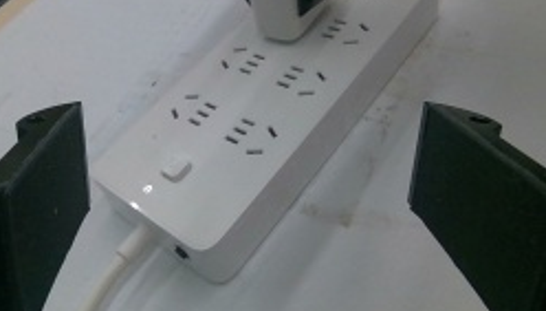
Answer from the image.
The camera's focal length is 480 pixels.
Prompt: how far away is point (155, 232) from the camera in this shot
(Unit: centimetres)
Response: Around 21.7 cm

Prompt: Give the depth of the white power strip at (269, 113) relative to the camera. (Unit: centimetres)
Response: Around 23.5 cm

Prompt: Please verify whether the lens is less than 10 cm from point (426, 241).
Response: No

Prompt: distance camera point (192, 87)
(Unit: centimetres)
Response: Around 25.8 cm

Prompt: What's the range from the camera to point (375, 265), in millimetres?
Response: Around 210 mm

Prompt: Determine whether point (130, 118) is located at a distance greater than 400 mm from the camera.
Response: No

